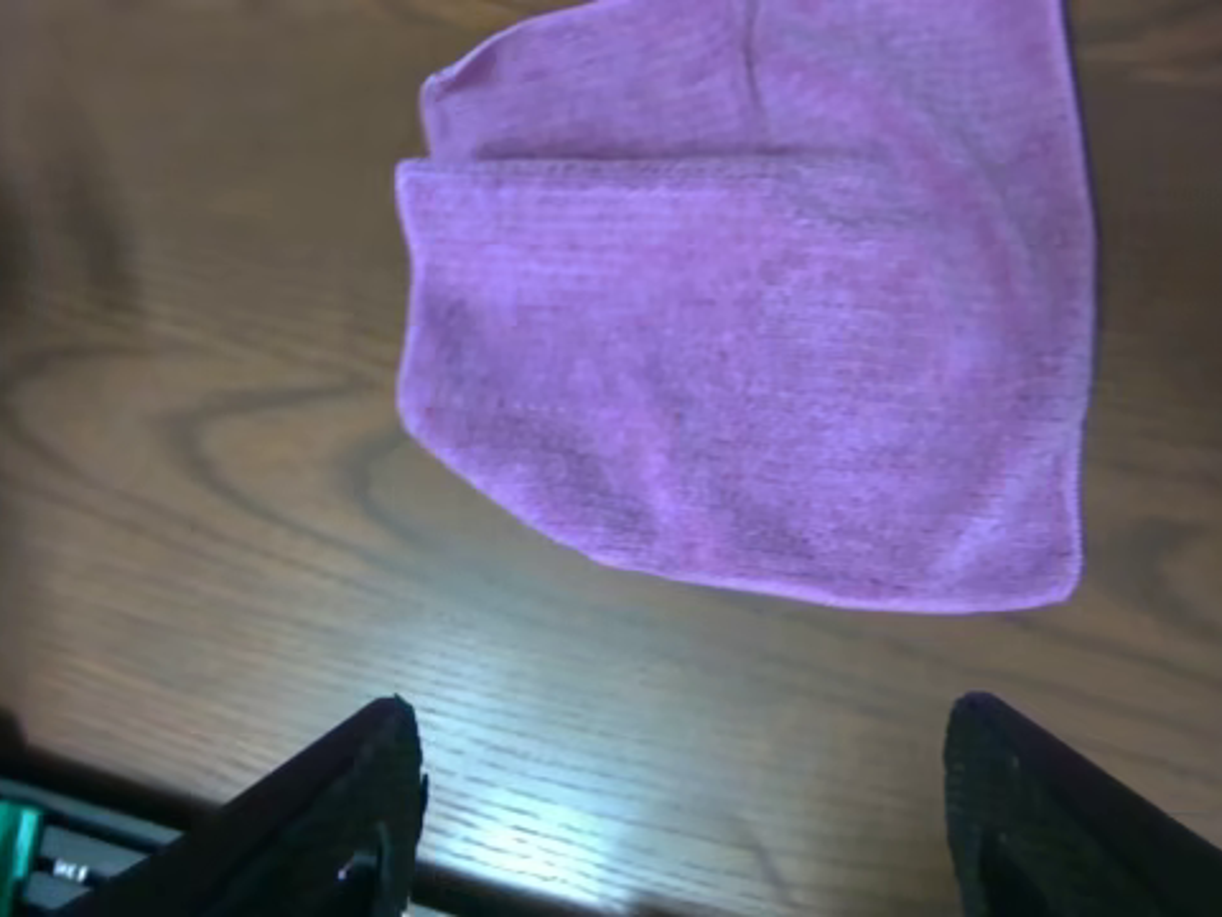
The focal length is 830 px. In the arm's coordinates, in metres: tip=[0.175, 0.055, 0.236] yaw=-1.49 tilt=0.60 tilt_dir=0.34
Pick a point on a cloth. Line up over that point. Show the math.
Cloth: pixel (744, 205)
Spot straight below the gripper: (779, 629)
Error right in the image ~ -0.013 m
Error up in the image ~ 0.177 m
Image right, in the arm's axes = (cos(yaw), sin(yaw)) = (cos(-1.49), sin(-1.49)) = (0.081, -0.997)
Image up, in the arm's axes = (-sin(yaw), cos(yaw)) = (0.997, 0.081)
Move = error right * image right + error up * image up = -0.013 * (0.081, -0.997) + 0.177 * (0.997, 0.081) = (0.175, 0.027) m
New position = tip + move = (0.175, 0.055) + (0.175, 0.027) = (0.350, 0.082) m
Length of the move = sqrt(0.175**2 + 0.027**2) = 0.177 m
Lined up already (within 0.02 m)? 0.177 >= 0.02, so no
